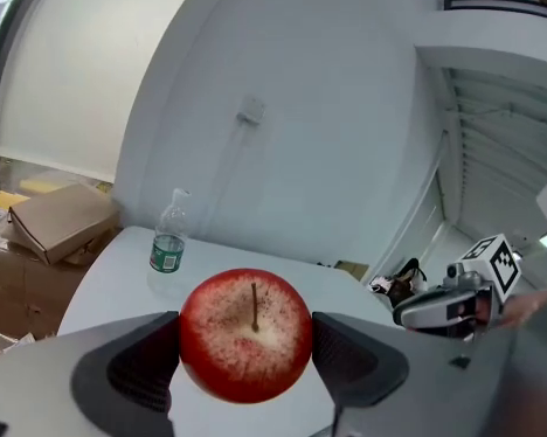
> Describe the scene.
A gripper holds a red apple above a white table, with a clear plastic bottle with a green label standing further back. Cardboard boxes are piled on the left, and another device with a patterned white cube is on the right. Behind the table is a plain pale wall.
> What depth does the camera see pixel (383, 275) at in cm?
~263.8 cm
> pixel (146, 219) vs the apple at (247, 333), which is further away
Pixel (146, 219)
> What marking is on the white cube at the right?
Black square marker patterns
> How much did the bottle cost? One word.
Unknown
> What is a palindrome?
A palindrome is a word or phrase that reads the same forwards and backwards, such as "level".
